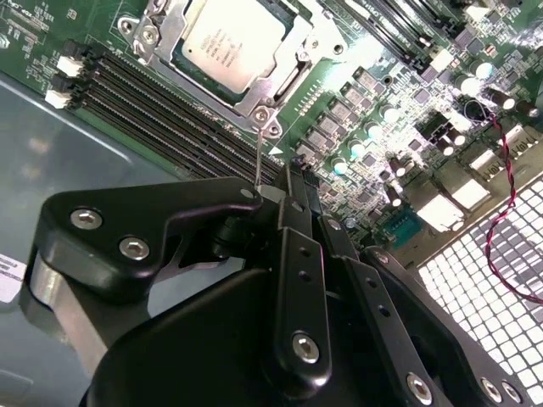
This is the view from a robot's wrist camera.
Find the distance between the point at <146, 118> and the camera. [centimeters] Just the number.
19.5
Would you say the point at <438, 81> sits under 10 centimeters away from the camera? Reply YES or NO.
NO.
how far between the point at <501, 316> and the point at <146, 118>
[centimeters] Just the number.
20.9
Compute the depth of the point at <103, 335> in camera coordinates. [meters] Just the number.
0.063
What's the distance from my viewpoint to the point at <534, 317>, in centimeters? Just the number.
14.1
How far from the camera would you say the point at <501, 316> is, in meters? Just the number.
0.152
